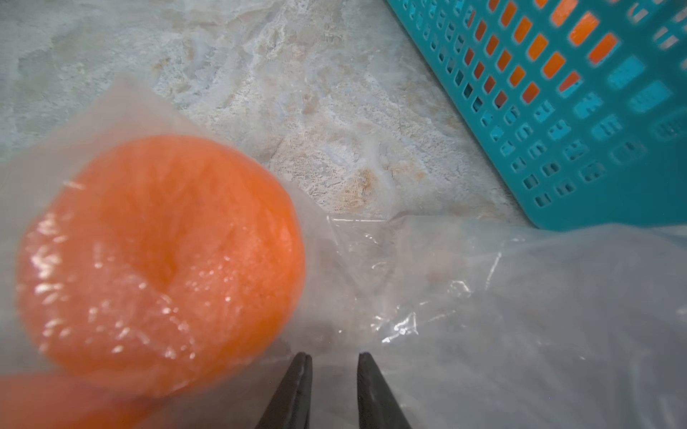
[request] Which direction and how far sideways to align the fingertips with the basket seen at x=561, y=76?
[reply] 94 mm to the right, more or less.
[request] Given the wrist camera frame, should the end effector be moved up or down to point directly at the basket?
[reply] Camera frame says up.
[request] Determine if the end effector, advanced 100 mm along its pointing direction, would still be short of the basket.
[reply] no
